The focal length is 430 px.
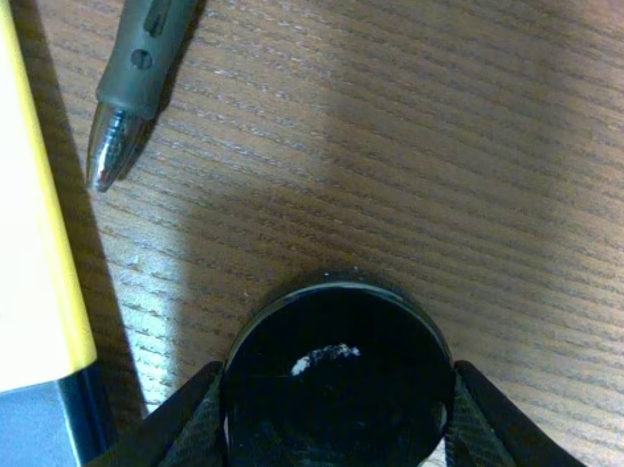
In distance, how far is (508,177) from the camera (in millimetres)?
95

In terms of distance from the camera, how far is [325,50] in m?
0.091

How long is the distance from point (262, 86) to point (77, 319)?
0.059 metres

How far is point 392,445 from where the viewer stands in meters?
0.085

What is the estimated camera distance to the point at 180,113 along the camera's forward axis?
92 millimetres

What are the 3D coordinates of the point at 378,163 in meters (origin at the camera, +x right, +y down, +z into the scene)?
(0.015, -0.015, 0.094)

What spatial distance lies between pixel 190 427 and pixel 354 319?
3.4 centimetres

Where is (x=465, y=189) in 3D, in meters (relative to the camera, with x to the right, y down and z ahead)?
(0.035, -0.010, 0.095)

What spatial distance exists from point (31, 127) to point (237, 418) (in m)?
0.068

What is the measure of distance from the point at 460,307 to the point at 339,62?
0.201 ft

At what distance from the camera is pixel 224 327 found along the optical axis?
0.097 meters

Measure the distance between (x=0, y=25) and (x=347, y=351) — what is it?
89 millimetres

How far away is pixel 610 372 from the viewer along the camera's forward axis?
0.101 metres

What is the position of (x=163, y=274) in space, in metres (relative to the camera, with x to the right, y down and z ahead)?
(-0.032, 0.009, 0.096)

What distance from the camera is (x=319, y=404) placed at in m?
0.084

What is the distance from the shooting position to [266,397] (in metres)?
0.084

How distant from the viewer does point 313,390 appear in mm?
84
